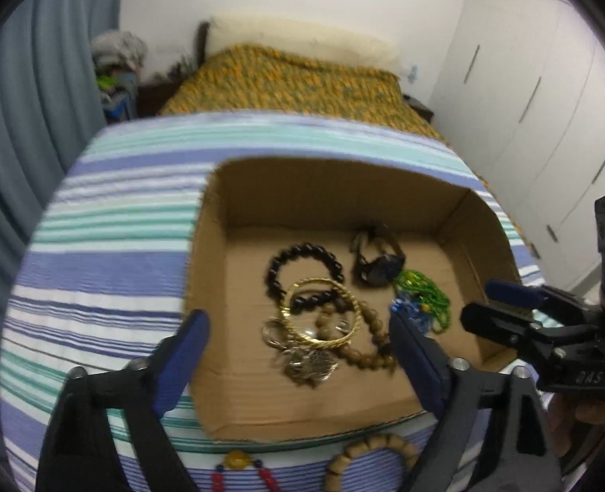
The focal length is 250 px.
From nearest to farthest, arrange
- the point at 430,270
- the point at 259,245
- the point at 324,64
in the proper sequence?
the point at 259,245 → the point at 430,270 → the point at 324,64

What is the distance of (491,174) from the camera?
5.208 feet

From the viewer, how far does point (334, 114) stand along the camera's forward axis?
126.5 centimetres

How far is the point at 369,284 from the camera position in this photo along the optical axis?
0.246 meters

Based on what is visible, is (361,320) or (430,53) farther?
(430,53)

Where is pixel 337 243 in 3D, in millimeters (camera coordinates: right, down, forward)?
(39, -3, 270)

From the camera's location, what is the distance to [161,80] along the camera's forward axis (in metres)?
1.441

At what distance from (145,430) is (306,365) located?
0.479ft

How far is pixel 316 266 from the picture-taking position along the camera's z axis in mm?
246

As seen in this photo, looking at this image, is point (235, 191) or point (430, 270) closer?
point (235, 191)

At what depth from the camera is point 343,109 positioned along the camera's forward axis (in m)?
1.355

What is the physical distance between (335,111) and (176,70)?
1.541 meters

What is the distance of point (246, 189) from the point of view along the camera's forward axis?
212 millimetres

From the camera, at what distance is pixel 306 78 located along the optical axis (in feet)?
4.950

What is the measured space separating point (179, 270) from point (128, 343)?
8.9cm

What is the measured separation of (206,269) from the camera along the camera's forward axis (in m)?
0.164

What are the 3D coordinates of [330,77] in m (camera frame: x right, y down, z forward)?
(0.219, -1.281, 1.556)

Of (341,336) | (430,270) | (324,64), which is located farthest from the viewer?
(324,64)

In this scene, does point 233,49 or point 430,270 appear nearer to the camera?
point 430,270

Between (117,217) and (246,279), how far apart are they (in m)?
0.189

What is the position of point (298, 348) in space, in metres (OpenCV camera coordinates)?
(-0.003, 0.082, 0.185)

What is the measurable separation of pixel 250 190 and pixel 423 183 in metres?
0.177

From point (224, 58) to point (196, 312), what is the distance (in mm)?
1927
